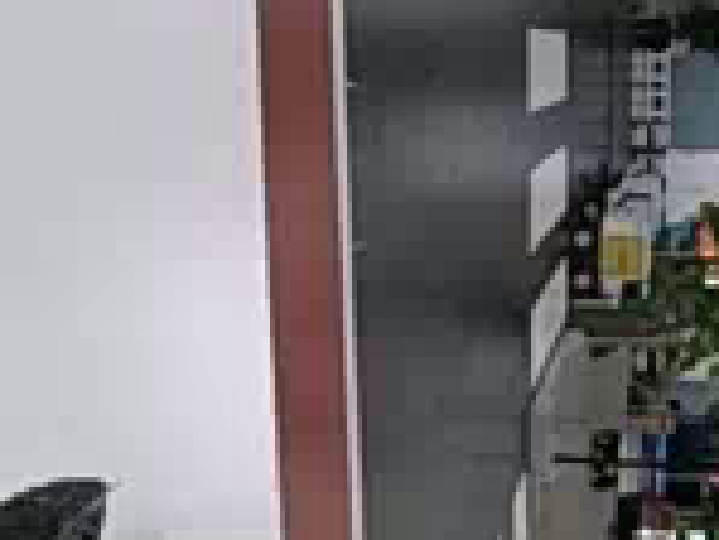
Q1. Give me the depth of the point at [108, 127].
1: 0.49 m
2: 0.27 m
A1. 1

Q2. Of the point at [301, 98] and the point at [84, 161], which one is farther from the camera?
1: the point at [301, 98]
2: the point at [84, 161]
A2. 1

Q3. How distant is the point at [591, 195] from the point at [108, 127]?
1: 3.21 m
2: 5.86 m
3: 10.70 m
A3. 3

